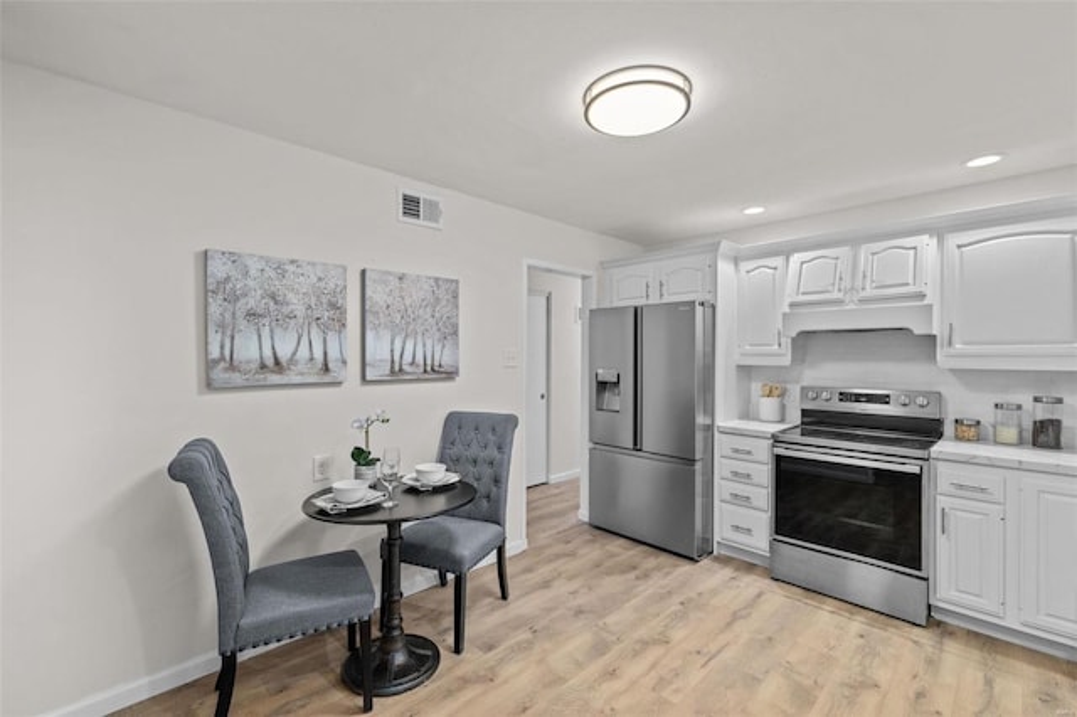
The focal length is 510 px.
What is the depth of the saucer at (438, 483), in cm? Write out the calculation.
Endpoints: (401, 483), (461, 479)
Physical size ≈ 29.7 cm
Apparent size = sqrt((461 - 401)^2 + (483 - 479)^2) = 60 px
Depth = focal length * physical size / apparent size = 510 * 29.7 / 60 = 252.4 cm
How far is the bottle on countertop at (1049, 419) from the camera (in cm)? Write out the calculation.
Endpoints: (1048, 395), (1047, 449)
Physical size ≈ 28.5 cm
Apparent size = sqrt((1048 - 1047)^2 + (449 - 395)^2) = 54 px
Depth = focal length * physical size / apparent size = 510 * 28.5 / 54 = 269.2 cm
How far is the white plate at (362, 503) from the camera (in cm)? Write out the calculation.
Endpoints: (312, 502), (386, 498)
Physical size ≈ 32.1 cm
Apparent size = sqrt((386 - 312)^2 + (502 - 498)^2) = 74 px
Depth = focal length * physical size / apparent size = 510 * 32.1 / 74 = 221.2 cm
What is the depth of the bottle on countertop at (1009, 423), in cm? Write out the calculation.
Endpoints: (1007, 401), (1006, 445)
Physical size ≈ 24.0 cm
Apparent size = sqrt((1007 - 1006)^2 + (445 - 401)^2) = 44 px
Depth = focal length * physical size / apparent size = 510 * 24.0 / 44 = 278.2 cm
